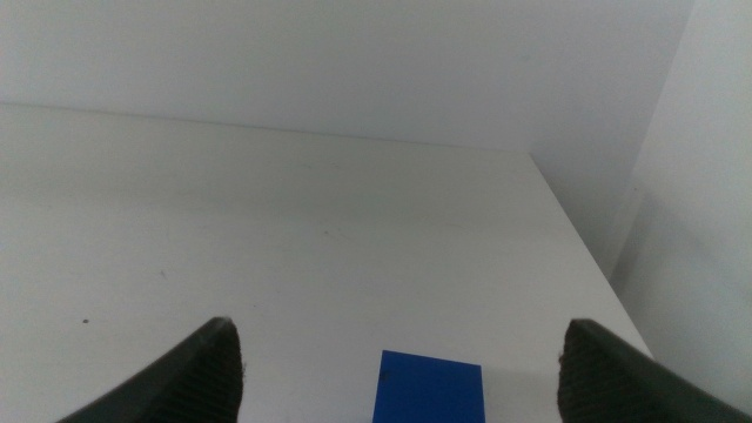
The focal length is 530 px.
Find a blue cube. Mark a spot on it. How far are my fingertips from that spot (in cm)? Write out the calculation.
Where the fingertips would meet: at (405, 352), depth ~ 11.9 cm
Blue cube: at (429, 385), depth ~ 25.3 cm
Ahead = object depth - fingertip depth = 25.3 - 11.9 = 13.4 cm
Right of the fingertips ~ 1.9 cm
Down from the fingertips ~ 5.2 cm
Distance = sqrt(ahead**2 + right**2 + down**2) = sqrt(13.4**2 + 1.9**2 + 5.2**2) = 14.5 cm
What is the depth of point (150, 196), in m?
0.467
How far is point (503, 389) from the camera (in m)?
0.318
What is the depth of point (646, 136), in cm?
65.1
